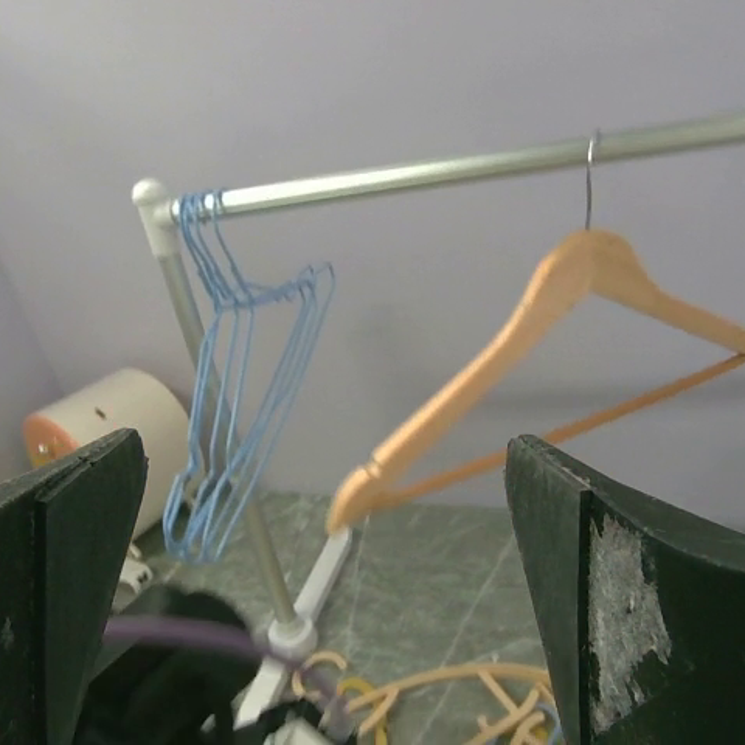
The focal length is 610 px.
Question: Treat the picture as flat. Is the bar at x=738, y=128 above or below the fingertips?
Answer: The bar at x=738, y=128 appears above the fingertips in the picture.

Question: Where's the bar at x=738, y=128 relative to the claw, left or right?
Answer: My answer: right.

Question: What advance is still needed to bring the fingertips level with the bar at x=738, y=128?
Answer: I'd say 0.263 metres.

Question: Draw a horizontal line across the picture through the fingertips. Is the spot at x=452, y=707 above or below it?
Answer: In the picture, the spot at x=452, y=707 is below the fingertips.

